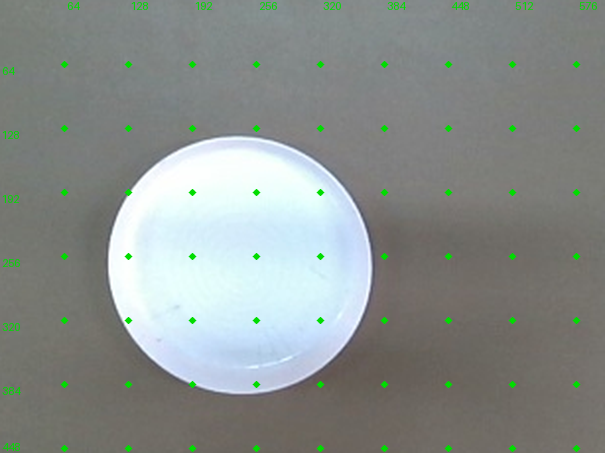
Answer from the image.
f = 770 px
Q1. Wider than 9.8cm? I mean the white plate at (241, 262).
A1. Yes.

